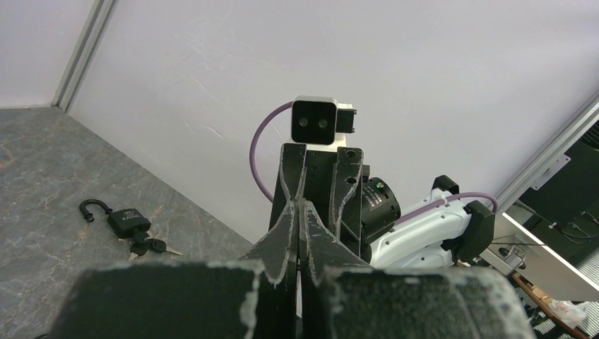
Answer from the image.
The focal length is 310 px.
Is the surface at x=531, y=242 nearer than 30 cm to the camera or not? no
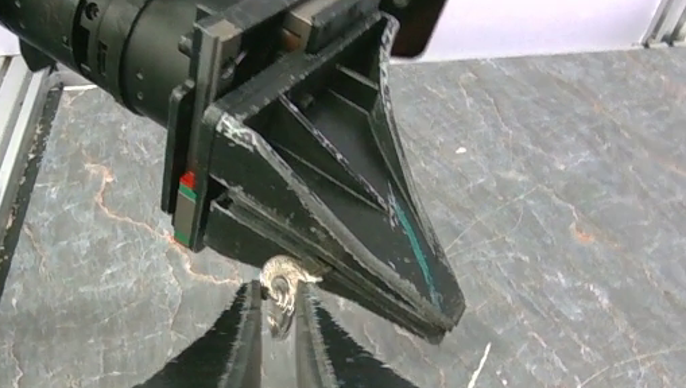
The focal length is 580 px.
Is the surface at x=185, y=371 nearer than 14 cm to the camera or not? yes
